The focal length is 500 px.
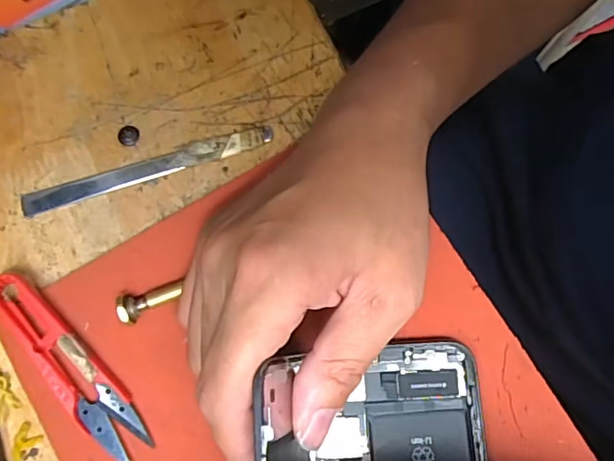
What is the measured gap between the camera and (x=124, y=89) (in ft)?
0.866

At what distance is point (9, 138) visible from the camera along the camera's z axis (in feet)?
0.846

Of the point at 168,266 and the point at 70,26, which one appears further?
the point at 70,26

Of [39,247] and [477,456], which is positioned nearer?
[477,456]

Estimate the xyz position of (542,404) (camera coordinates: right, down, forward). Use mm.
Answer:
(107, 79, 229)

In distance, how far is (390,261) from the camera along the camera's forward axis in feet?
0.586

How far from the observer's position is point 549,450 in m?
0.225

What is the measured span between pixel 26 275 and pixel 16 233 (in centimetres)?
2.2

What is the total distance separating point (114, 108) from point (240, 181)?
7.8cm

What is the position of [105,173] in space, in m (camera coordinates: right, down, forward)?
(-0.102, -0.029, 0.254)

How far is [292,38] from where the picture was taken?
0.269 metres

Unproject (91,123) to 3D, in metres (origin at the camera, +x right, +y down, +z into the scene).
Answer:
(-0.111, -0.056, 0.261)

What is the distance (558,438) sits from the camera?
226mm

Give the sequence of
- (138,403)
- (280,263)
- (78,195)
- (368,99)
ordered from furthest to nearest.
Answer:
(78,195) → (138,403) → (368,99) → (280,263)

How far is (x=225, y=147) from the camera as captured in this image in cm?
25.4

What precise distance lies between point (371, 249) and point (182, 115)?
139 millimetres

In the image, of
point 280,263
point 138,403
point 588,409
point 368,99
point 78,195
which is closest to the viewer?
point 280,263

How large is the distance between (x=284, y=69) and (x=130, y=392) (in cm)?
17.6

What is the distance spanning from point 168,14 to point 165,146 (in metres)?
0.074

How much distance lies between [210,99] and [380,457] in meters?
0.192

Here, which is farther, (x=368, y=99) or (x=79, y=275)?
(x=79, y=275)

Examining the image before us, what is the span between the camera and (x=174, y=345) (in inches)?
9.14

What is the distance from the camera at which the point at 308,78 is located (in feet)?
0.870
